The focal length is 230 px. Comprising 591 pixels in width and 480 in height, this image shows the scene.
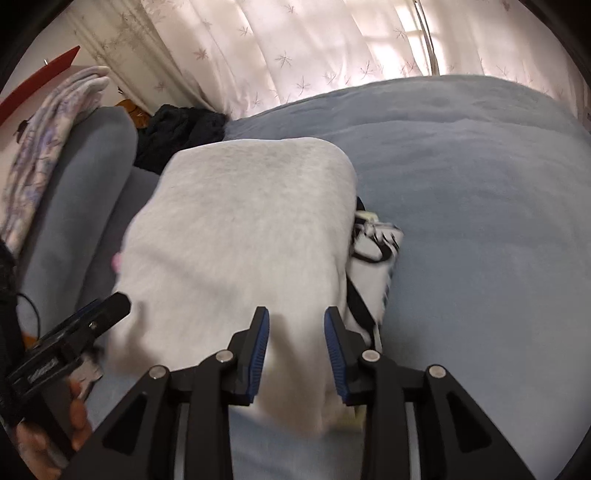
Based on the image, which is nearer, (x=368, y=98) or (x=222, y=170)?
(x=222, y=170)

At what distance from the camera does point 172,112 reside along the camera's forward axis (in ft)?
2.501

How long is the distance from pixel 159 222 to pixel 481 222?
40.9cm

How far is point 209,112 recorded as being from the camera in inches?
34.03

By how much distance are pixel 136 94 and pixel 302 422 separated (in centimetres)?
146.9

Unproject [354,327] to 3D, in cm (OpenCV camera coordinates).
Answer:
(5.4, 7.0, 20.1)

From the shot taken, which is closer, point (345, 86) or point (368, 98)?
point (368, 98)

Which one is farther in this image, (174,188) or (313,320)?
(174,188)

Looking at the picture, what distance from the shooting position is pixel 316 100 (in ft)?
2.411

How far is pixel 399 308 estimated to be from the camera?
250 millimetres

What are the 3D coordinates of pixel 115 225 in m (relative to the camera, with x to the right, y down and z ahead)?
(-0.502, -0.075, 0.469)

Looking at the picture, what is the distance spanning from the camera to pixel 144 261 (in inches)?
6.75

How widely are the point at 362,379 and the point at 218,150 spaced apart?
0.241 m

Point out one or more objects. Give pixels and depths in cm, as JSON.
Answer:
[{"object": "black-and-white printed cloth", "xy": [373, 251], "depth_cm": 24.0}, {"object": "blue-grey bedspread", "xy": [480, 185], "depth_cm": 27.3}]

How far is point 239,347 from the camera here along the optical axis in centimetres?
9.1

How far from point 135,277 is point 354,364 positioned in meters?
0.194

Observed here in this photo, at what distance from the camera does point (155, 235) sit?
179 mm

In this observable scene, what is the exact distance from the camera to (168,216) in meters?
0.187
